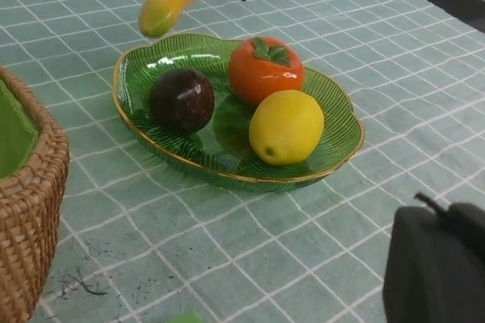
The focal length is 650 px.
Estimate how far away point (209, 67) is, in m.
0.71
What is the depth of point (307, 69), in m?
0.72
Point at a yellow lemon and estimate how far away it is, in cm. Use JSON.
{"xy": [284, 129], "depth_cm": 58.6}
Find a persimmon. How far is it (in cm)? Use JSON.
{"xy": [266, 66], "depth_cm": 66.0}
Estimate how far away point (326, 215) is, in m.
0.57
